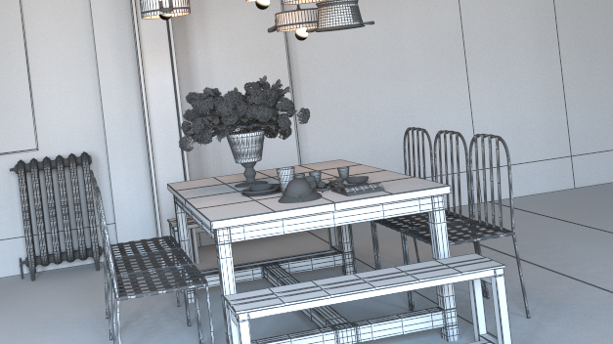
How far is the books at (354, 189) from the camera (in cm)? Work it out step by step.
Edges: (331, 190), (382, 183)
True size ≈ 26.6 cm
Size in the image = sqrt((382 - 331)^2 + (190 - 183)^2) = 51 px
Focal length ≈ 870 px
Distance from the camera = focal length * true size / size in the image = 870 * 26.6 / 51 = 453.8 cm
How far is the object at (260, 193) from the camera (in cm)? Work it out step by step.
Edges: (240, 193), (279, 186)
True size ≈ 22.3 cm
Size in the image = sqrt((279 - 240)^2 + (193 - 186)^2) = 40 px
Distance from the camera = focal length * true size / size in the image = 870 * 22.3 / 40 = 485.0 cm
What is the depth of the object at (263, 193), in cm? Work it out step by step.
Edges: (241, 193), (280, 190)
True size ≈ 22.2 cm
Size in the image = sqrt((280 - 241)^2 + (193 - 190)^2) = 39 px
Distance from the camera = focal length * true size / size in the image = 870 * 22.2 / 39 = 495.2 cm
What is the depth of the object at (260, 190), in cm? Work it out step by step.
Edges: (241, 190), (280, 188)
True size ≈ 21.8 cm
Size in the image = sqrt((280 - 241)^2 + (190 - 188)^2) = 39 px
Distance from the camera = focal length * true size / size in the image = 870 * 21.8 / 39 = 486.3 cm
